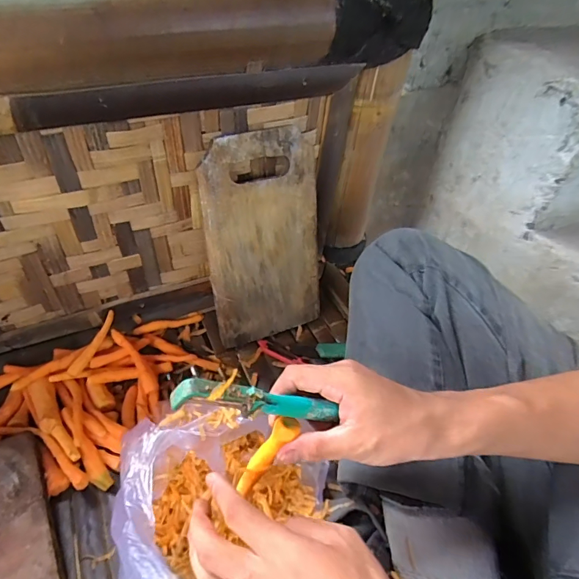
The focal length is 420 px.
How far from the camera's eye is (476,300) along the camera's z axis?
1.461ft

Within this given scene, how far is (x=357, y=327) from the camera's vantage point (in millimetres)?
494

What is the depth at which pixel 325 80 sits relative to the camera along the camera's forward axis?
483 mm

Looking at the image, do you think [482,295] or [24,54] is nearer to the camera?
[24,54]

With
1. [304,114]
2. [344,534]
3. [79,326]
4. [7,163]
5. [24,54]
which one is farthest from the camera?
[79,326]

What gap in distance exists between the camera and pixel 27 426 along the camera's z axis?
0.48 meters

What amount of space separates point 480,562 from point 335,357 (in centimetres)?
28.0

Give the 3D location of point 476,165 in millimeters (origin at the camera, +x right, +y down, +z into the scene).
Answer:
(428, -289, 992)

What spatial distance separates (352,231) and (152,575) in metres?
0.54

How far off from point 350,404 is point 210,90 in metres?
0.34

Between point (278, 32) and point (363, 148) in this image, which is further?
point (363, 148)

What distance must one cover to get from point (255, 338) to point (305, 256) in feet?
0.45

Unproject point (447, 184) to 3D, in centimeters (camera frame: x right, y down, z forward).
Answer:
(39.8, -27.1, 108.6)

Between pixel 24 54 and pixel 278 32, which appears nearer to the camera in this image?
pixel 24 54

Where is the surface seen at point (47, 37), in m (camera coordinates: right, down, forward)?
(-0.203, -0.211, 0.320)

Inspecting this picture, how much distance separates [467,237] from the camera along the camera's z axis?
1077 mm

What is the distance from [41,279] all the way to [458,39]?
91.7cm

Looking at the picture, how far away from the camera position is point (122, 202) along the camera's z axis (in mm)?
471

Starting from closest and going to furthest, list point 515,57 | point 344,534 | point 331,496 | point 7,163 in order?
1. point 344,534
2. point 7,163
3. point 331,496
4. point 515,57

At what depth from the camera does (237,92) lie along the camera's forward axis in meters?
0.44

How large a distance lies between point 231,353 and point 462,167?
30.38 inches

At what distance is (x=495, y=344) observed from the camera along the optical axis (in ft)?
1.42

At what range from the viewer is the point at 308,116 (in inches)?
20.21
